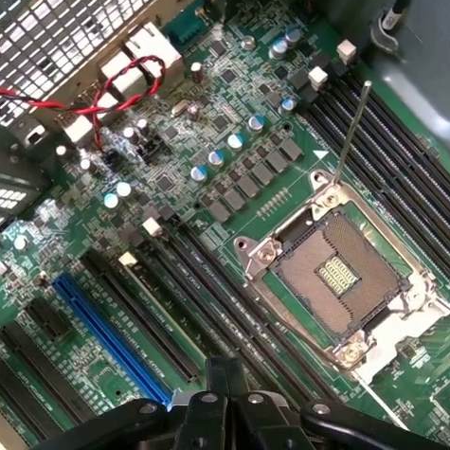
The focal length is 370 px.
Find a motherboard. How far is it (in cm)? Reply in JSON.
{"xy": [271, 185], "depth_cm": 20.8}
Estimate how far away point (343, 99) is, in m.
0.20
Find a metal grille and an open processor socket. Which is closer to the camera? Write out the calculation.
Metal grille: at (62, 23), depth ≈ 14.5 cm
Open processor socket: at (337, 275), depth ≈ 20.6 cm
Comparison: 14.5 < 20.6
Closer to the camera: metal grille
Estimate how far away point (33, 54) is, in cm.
14.8
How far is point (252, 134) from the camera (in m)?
0.21
